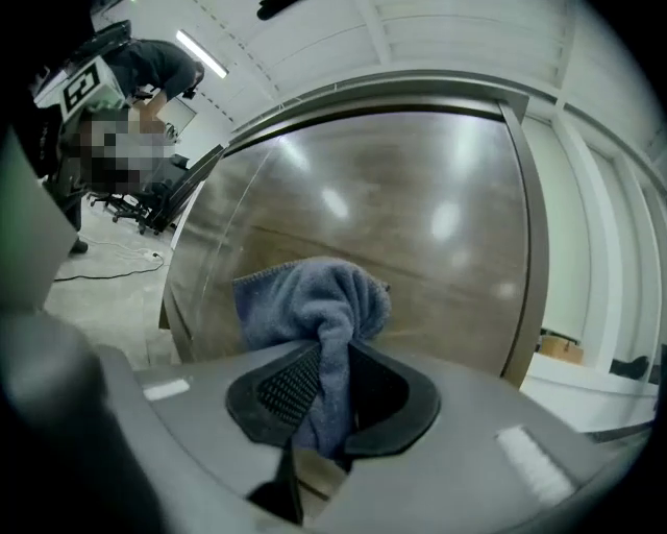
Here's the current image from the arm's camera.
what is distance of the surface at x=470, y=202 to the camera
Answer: 9.0 cm
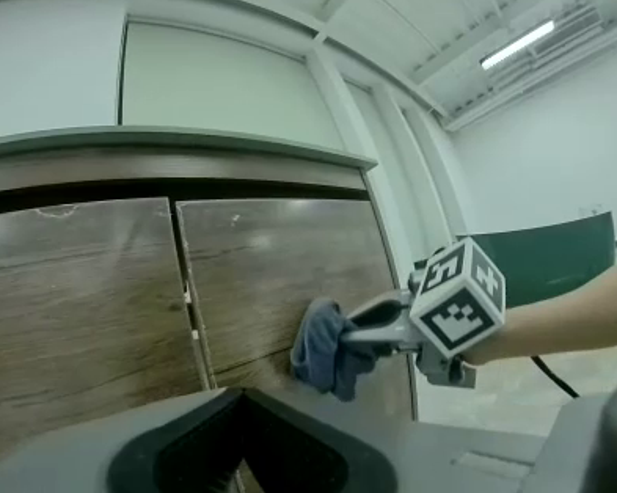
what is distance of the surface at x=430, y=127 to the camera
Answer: 302.5 cm
